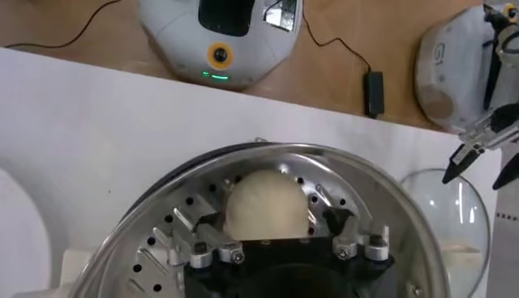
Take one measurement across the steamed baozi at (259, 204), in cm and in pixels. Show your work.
True span ~ 6.9 cm
Edge pixels: (226, 206), (308, 203)
Span in the image = sqrt((308 - 226)**2 + (206 - 203)**2) = 82 px
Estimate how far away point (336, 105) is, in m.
1.239
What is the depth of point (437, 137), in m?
0.497
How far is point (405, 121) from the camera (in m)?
1.365
